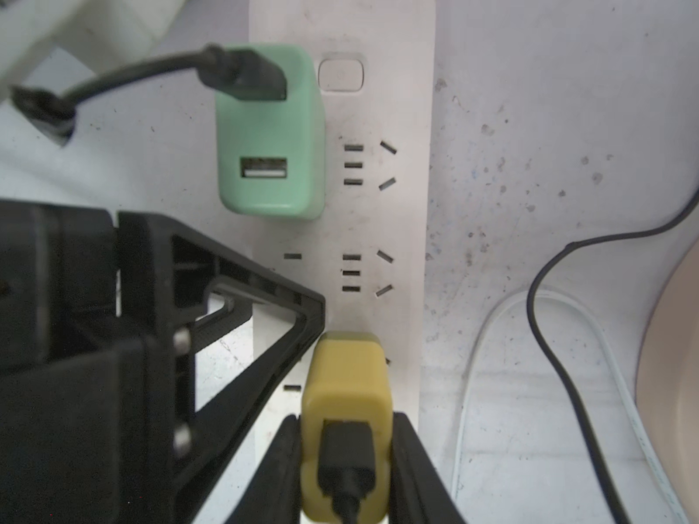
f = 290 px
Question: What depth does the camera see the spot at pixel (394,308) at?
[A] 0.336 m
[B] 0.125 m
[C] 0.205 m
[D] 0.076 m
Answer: B

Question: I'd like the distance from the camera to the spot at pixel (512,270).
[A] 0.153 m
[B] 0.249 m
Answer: A

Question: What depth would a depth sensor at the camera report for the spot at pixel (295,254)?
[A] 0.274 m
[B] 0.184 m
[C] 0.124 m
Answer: C

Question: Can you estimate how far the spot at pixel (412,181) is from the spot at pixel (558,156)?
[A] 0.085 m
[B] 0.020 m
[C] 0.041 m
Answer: A

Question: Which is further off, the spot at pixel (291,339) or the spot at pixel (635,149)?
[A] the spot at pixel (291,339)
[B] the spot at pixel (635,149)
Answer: B

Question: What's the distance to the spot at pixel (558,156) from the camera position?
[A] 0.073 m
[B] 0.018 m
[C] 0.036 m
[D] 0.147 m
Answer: D

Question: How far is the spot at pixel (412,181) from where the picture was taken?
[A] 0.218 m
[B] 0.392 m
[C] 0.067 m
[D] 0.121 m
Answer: D

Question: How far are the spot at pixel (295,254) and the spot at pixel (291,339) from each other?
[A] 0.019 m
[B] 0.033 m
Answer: B

